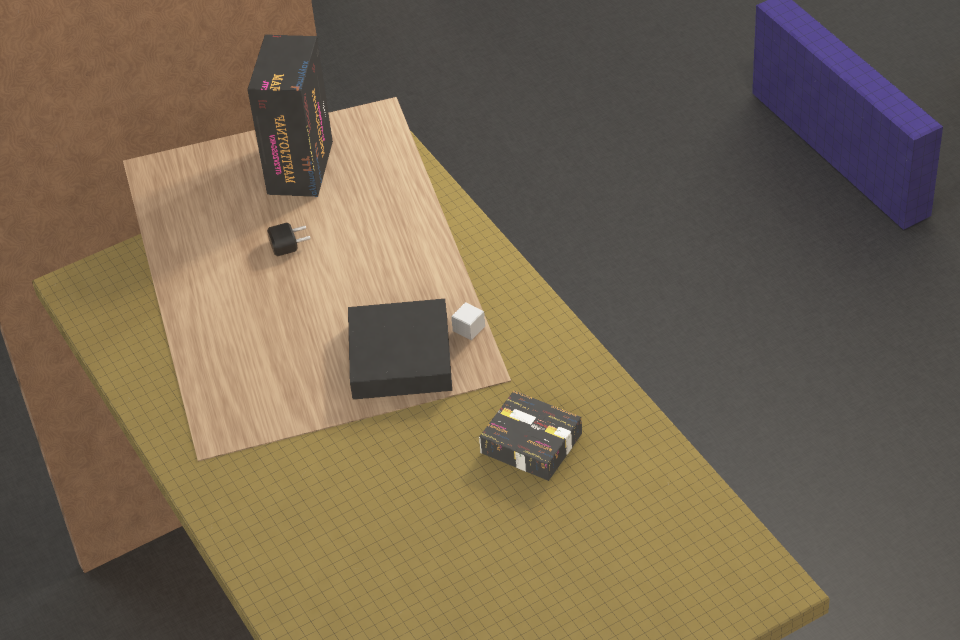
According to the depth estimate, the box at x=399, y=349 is two hundred twenty-eight centimetres from the camera.
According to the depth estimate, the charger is two hundred forty-two centimetres from the camera.
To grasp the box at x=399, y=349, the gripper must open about eleven centimetres.
